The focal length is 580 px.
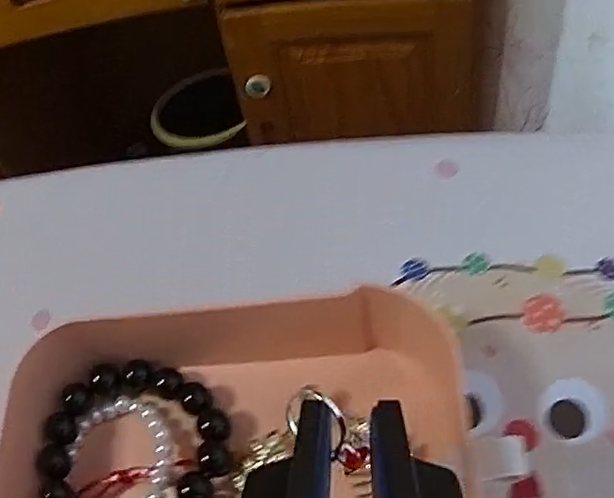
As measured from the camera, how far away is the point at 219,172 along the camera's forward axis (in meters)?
0.33

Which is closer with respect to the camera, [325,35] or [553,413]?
[553,413]

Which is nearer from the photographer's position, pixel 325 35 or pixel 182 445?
pixel 182 445

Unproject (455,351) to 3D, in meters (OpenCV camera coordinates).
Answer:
(0.049, 0.034, 0.184)

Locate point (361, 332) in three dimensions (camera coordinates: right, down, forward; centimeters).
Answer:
(2.2, 3.4, 23.1)

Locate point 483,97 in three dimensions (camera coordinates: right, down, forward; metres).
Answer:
(0.250, -0.220, 0.777)

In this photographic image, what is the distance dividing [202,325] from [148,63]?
107.7 centimetres

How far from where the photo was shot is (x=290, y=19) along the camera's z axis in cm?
69.9

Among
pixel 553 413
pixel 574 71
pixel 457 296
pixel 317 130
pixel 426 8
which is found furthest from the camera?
pixel 317 130

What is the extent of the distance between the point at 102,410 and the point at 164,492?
0.05 meters

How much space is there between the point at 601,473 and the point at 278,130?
2.376ft

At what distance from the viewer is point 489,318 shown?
245 mm

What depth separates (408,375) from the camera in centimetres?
23.1

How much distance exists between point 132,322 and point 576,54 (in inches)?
13.08

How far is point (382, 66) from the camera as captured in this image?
2.445 ft

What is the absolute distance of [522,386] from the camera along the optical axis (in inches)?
8.77

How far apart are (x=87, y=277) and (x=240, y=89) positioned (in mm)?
553

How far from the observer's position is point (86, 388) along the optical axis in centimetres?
23.4

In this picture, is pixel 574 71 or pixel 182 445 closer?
pixel 182 445

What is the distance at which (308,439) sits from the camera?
10.4 centimetres

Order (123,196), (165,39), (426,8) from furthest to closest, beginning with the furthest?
(165,39)
(426,8)
(123,196)

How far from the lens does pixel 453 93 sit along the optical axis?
0.77m

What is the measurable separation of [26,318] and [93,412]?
3.30 inches
